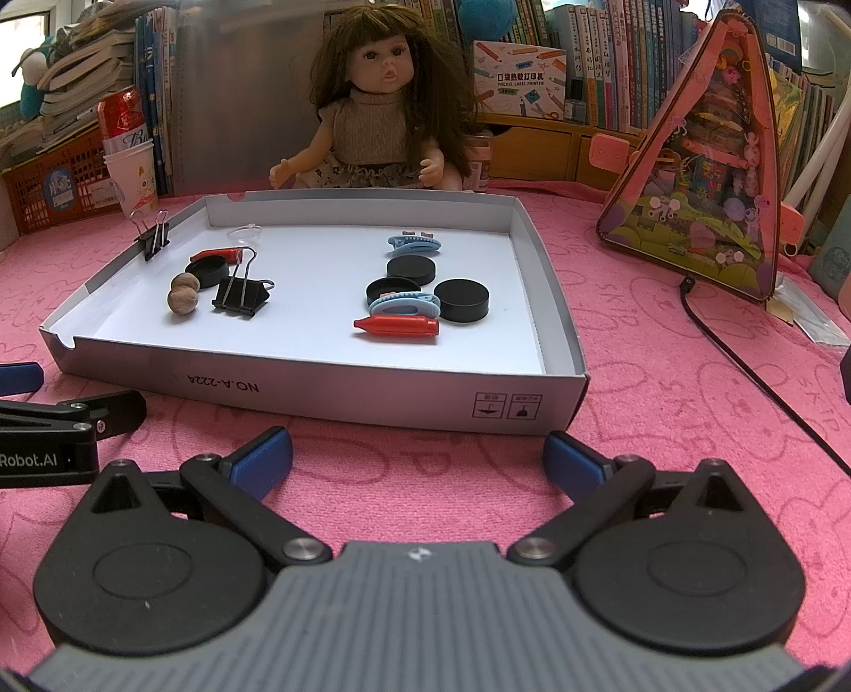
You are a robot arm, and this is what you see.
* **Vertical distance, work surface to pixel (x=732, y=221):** 0.06 m
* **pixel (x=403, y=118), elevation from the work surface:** 0.08 m
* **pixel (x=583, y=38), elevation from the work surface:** 0.21 m
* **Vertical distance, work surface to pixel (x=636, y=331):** 0.00 m
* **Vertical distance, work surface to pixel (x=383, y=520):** 0.00 m
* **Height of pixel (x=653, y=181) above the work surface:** 0.07 m
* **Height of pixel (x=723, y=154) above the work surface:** 0.12 m
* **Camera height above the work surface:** 0.13 m
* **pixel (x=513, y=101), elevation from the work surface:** 0.11 m
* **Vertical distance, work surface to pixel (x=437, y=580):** 0.08 m
